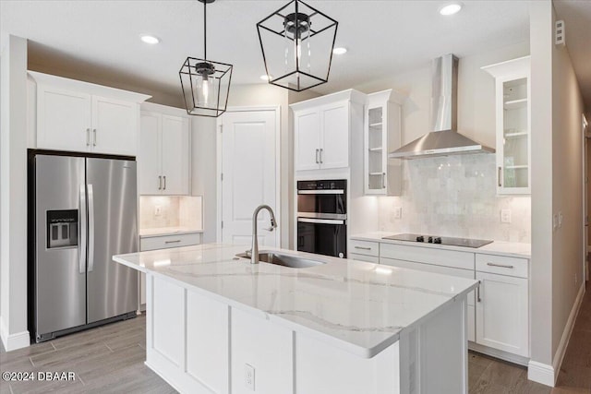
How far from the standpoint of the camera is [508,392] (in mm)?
2375

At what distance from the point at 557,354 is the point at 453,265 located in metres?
0.91

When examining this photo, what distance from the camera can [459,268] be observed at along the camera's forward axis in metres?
2.97

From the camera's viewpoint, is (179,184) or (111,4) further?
(179,184)

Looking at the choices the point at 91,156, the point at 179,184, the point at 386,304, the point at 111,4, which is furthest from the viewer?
the point at 179,184

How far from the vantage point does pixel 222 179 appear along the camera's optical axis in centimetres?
439

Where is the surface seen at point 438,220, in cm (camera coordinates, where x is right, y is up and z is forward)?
(146, -25, 370)

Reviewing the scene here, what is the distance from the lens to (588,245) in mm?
7387

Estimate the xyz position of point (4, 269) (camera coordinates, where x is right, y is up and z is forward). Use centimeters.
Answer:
(-261, -65, 325)

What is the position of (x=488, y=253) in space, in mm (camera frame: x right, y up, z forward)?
(1492, -436, 2809)

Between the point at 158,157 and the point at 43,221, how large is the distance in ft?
4.65

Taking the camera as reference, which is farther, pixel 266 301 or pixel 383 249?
pixel 383 249

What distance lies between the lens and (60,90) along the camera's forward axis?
337 cm

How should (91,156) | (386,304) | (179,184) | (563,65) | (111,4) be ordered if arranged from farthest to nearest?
(179,184), (91,156), (563,65), (111,4), (386,304)

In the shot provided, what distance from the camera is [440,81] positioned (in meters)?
3.50

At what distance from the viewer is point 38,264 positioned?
3.19 meters

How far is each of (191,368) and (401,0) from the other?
9.07 ft

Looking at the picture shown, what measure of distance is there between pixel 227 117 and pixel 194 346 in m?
2.85

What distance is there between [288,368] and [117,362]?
186 cm

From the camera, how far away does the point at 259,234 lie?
4.27 m

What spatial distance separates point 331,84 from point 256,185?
151 centimetres

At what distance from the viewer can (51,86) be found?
130 inches

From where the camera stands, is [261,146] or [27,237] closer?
[27,237]
